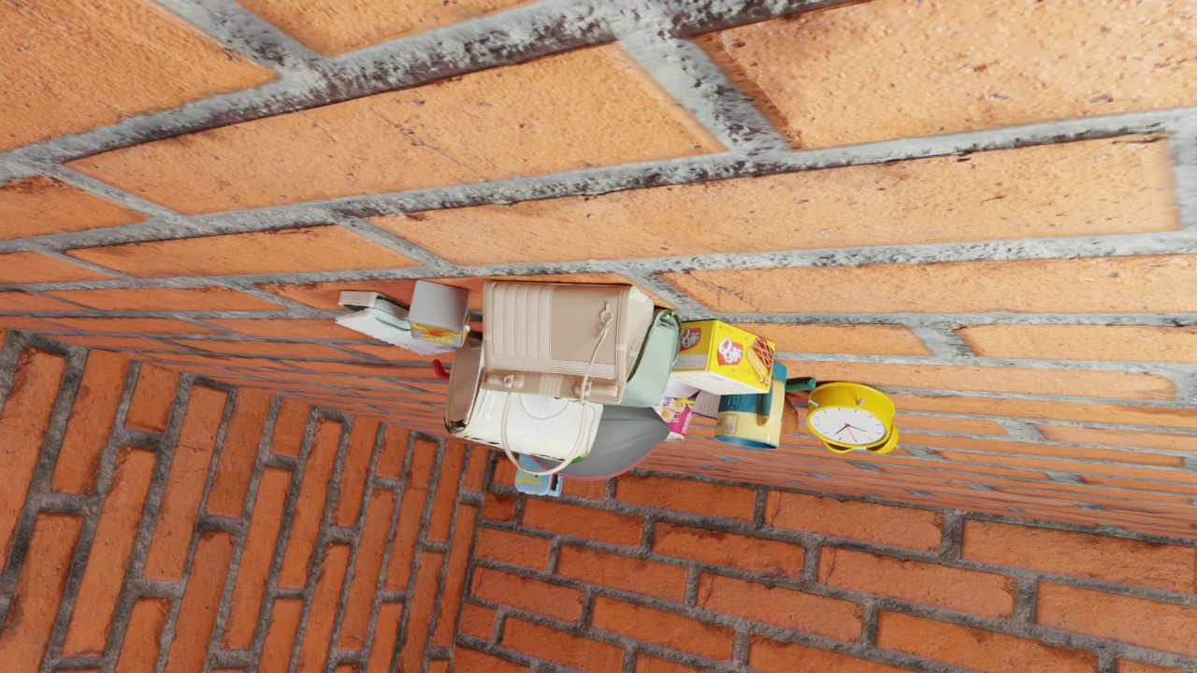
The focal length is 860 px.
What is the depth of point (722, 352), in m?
0.951
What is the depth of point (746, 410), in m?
1.047
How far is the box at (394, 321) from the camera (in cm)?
117.7
